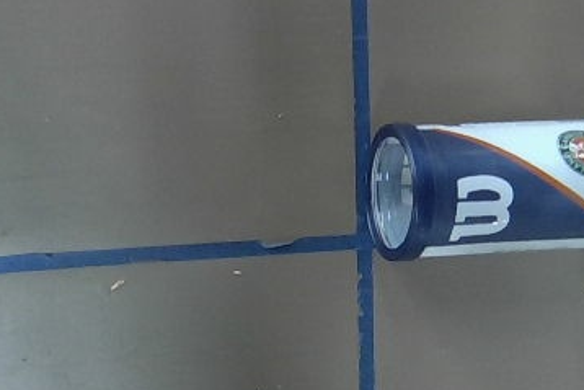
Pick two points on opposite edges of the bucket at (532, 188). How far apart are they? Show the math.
Physical size ~ 6.7 cm
Edges: (538, 121), (542, 249)
Apparent size = sqrt((542 - 538)**2 + (249 - 121)**2) = 128 px
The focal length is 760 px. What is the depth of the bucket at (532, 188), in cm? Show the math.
Depth = focal length * physical size / apparent size = 760 * 6.7 / 128 = 39.8 cm
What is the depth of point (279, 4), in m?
0.440
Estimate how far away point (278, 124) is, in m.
0.447
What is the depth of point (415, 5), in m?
0.450
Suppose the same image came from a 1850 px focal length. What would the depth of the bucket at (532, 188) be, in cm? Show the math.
Depth = focal length * physical size / apparent size = 1850 * 6.7 / 128 = 96.8 cm
